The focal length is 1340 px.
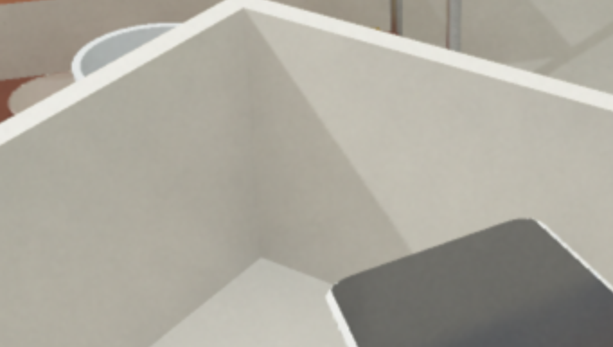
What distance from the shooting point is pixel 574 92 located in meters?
0.45

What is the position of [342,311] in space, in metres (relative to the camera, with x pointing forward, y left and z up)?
(0.420, -0.011, -0.043)

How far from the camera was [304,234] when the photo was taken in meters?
0.56

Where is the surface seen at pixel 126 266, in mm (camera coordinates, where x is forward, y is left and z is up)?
(508, 66, -34)

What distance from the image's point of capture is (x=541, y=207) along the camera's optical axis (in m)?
0.48

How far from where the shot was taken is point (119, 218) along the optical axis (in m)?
0.50

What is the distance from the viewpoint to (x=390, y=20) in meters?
2.11

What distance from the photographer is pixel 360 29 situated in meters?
0.50

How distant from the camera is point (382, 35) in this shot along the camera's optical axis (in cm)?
49.5

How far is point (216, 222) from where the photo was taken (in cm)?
54.7

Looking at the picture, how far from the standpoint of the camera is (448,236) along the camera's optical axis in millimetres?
510
